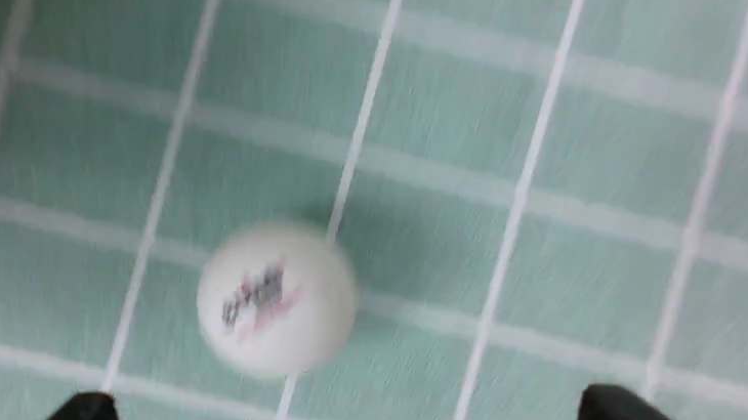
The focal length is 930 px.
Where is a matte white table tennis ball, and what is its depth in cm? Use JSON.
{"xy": [277, 289], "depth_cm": 22.2}
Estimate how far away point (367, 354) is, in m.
0.260
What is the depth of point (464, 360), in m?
0.261
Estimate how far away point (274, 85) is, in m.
0.258
